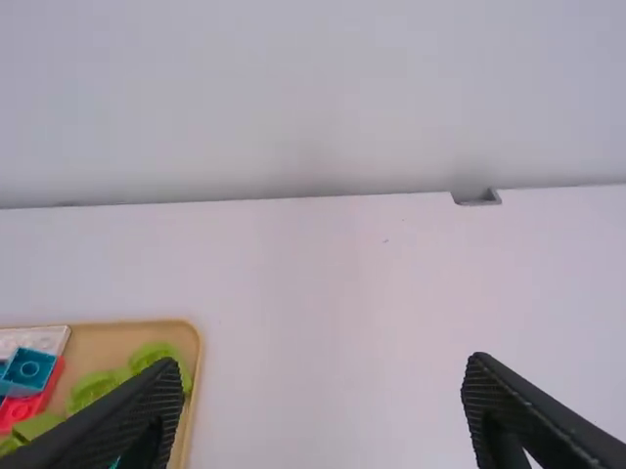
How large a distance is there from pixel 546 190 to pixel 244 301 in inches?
17.80

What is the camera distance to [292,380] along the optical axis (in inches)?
13.97

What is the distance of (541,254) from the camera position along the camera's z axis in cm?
46.1

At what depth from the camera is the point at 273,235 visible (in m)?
0.482

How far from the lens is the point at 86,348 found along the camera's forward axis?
0.371m

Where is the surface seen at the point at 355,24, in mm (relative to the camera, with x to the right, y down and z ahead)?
(36, -226, 401)

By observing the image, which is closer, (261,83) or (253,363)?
(253,363)

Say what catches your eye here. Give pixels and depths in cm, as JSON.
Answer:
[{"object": "teal block", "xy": [28, 367], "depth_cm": 33.0}]

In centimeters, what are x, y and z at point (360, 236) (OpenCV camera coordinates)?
(4.9, -0.2, 48.2)

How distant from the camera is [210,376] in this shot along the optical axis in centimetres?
35.7

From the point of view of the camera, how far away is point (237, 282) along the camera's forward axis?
43.2 cm

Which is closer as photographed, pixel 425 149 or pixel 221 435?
pixel 221 435

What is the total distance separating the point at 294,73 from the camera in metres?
0.435

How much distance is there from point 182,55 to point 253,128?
0.113 meters

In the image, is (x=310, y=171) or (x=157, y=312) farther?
(x=310, y=171)

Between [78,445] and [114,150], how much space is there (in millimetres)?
510

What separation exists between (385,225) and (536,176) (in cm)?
25.4

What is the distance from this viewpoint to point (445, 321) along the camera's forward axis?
0.397 metres
